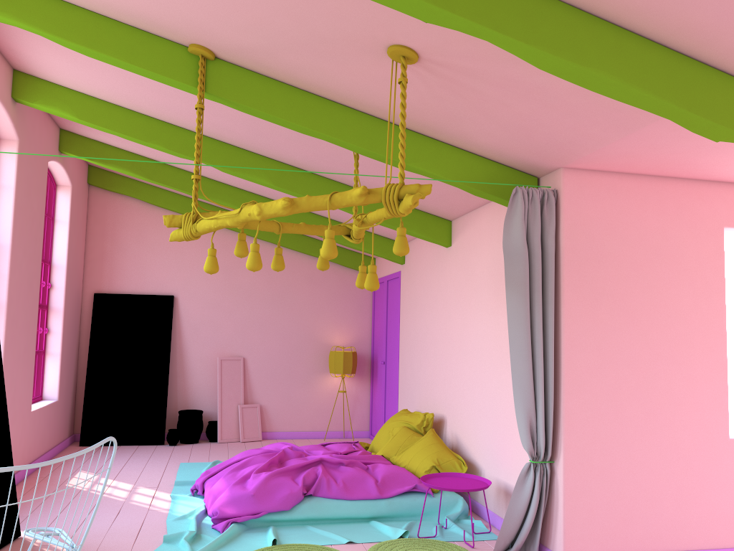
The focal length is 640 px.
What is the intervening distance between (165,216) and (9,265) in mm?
2868

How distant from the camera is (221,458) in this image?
839cm

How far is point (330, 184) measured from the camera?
22.1 feet

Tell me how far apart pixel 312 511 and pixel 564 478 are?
7.23 feet

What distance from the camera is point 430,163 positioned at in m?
4.87

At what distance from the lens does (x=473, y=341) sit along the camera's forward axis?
6265 millimetres

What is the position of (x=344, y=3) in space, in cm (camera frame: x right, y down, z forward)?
(-12, -151, 343)

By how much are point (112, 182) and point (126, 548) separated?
6323 millimetres

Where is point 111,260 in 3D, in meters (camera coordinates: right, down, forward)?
(-3.89, -0.34, 9.68)

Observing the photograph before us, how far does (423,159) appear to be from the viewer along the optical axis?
4.86 metres

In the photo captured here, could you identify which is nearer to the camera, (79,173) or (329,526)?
(329,526)

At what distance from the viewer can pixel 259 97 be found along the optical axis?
15.1 ft

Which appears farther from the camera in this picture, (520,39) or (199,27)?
(199,27)

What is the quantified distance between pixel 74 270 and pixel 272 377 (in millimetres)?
3310

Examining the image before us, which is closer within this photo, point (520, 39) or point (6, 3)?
point (520, 39)

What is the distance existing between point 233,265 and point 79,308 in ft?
7.66

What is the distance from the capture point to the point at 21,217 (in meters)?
6.55

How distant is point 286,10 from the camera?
3.67 meters

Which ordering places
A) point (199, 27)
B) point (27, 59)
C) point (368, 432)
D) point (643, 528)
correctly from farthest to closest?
point (368, 432)
point (27, 59)
point (643, 528)
point (199, 27)

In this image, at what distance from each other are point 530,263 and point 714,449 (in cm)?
201

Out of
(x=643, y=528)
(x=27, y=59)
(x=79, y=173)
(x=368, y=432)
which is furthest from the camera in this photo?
(x=368, y=432)

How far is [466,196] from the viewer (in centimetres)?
605

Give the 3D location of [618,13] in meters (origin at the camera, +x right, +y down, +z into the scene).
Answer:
(1.14, -1.22, 2.88)
